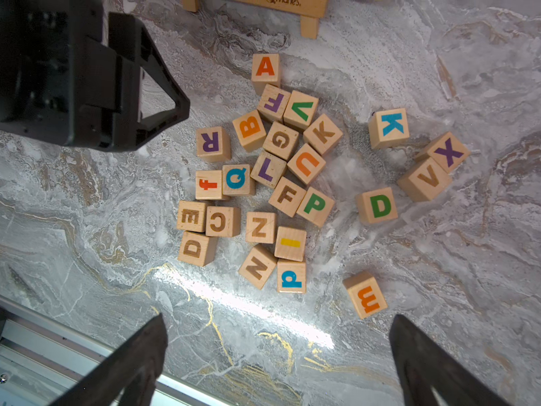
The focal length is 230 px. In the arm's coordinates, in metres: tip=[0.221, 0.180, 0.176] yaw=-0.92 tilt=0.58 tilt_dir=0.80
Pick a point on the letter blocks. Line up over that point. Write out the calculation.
Letter blocks: pixel (280, 140)
Spot straight below the gripper: (288, 269)
Gap right in the picture ≈ -0.009 m
Gap up in the picture ≈ 0.124 m
Picture right, in the arm's axes = (cos(yaw), sin(yaw)) = (cos(-0.92), sin(-0.92)) = (0.606, -0.796)
Picture up, in the arm's axes = (-sin(yaw), cos(yaw)) = (0.796, 0.606)
Move = gap right * picture right + gap up * picture up = -0.009 * (0.606, -0.796) + 0.124 * (0.796, 0.606) = (0.093, 0.082) m
Target = tip + move = (0.221, 0.180) + (0.093, 0.082) = (0.314, 0.262) m
Length of the move = sqrt(0.093^2 + 0.082^2) = 0.124 m
Lined up before the move (within 0.02 m)? 0.124 >= 0.02, so no
